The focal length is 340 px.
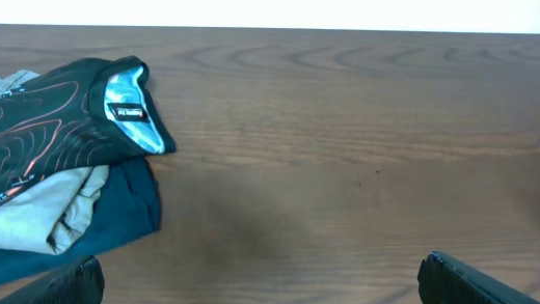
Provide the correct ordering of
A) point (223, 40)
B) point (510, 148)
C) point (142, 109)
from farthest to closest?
point (223, 40) → point (510, 148) → point (142, 109)

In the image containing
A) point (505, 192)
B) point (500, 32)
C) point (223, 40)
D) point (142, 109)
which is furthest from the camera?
point (500, 32)

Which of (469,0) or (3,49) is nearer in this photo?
(3,49)

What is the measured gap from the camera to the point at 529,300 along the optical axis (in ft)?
0.22

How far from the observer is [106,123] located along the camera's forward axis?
40.0cm

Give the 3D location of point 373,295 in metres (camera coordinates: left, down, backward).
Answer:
(-0.119, 0.166, -0.390)

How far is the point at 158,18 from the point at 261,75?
244 millimetres

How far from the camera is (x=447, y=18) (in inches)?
29.13

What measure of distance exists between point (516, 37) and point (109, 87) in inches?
34.32

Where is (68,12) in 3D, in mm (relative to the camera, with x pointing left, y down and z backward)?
(384, -264, -626)

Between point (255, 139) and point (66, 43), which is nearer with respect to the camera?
point (255, 139)

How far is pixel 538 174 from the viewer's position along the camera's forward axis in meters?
0.53

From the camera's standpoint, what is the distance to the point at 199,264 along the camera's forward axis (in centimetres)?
39.0

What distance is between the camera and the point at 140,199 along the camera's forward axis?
1.285ft

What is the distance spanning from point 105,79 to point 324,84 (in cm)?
35.9

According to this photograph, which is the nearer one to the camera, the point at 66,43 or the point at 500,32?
the point at 66,43

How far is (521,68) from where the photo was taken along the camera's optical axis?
27.82 inches

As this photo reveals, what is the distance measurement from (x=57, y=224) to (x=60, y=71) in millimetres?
209

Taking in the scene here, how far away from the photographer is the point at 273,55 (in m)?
0.65

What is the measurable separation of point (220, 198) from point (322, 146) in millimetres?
177

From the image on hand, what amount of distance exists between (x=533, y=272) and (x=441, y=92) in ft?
1.08

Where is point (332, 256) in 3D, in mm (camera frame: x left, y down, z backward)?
(-76, 128, -413)

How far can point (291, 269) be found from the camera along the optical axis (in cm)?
39.8
